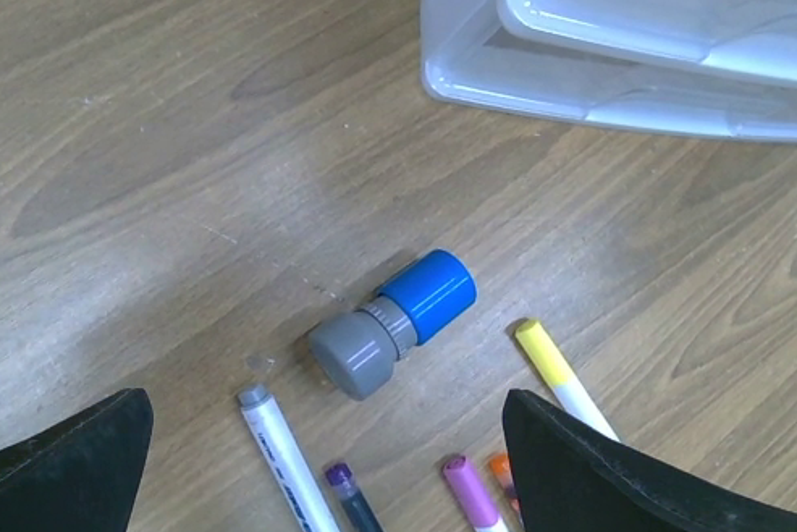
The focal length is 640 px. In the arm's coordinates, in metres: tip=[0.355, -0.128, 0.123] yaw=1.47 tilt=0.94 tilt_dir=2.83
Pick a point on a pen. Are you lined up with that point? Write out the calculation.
Pen: at (262, 414)
Going straight down, the gripper lands at: (265, 383)
Error right in the picture ≈ -0.002 m
Error up in the picture ≈ -0.011 m
Picture right, in the arm's axes = (cos(yaw), sin(yaw)) = (cos(1.47), sin(1.47)) = (0.101, 0.995)
Picture up, in the arm's axes = (-sin(yaw), cos(yaw)) = (-0.995, 0.101)
Move = error right × picture right + error up × picture up = -0.002 × (0.101, 0.995) + (-0.011) × (-0.995, 0.101) = (0.011, -0.003) m
Target = tip + move = (0.355, -0.128) + (0.011, -0.003) = (0.366, -0.131) m
Length of the move = √(0.011² + (-0.003)²) = 0.011 m
Lined up (within 0.02 m)? 0.011 < 0.02, so yes
